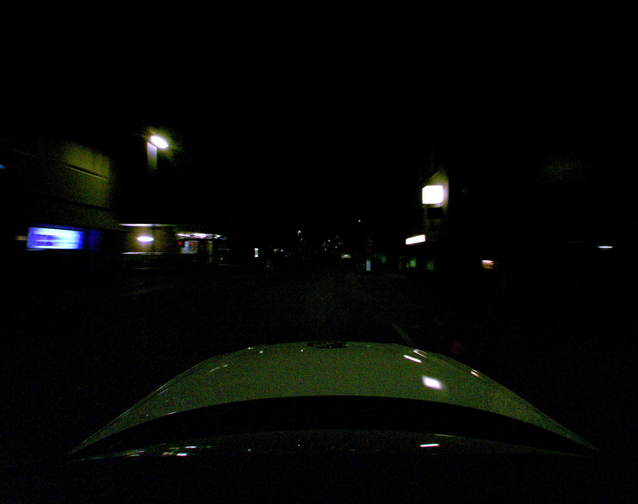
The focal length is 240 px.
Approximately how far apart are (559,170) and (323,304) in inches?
243

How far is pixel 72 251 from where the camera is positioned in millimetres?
10077

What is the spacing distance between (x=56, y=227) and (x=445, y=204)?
15.3 meters

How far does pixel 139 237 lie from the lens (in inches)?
793

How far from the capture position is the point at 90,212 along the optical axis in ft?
29.7

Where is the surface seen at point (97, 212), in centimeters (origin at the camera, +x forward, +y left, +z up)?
(932, 884, 145)

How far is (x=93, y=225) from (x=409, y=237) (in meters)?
16.6

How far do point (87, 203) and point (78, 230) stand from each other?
107cm

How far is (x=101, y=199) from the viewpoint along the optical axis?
31.5 ft

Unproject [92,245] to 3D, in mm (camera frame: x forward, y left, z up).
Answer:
(10067, 9747, 194)

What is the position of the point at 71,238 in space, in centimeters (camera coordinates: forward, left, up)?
(880, 929, 45)

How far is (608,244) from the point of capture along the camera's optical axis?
4.74 meters

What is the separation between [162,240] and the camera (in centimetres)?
1997

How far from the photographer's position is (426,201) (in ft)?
44.9

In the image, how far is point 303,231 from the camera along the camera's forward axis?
43.9 m

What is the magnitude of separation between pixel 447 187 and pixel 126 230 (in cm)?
1417

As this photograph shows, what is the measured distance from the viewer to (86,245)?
33.0ft

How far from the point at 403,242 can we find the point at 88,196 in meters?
18.0
